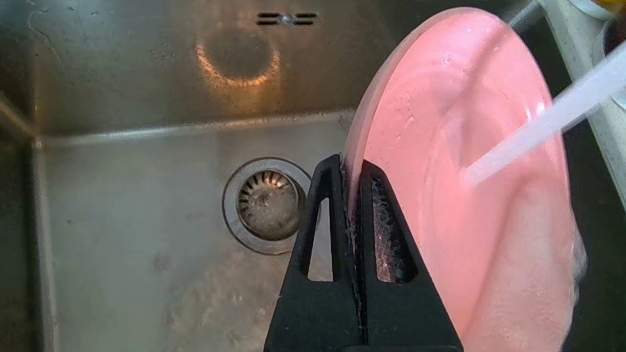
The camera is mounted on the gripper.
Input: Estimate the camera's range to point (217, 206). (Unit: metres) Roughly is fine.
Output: 0.40 m
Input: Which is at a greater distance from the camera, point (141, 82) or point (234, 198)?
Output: point (234, 198)
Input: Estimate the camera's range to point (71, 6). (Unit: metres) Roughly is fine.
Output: 0.23 m
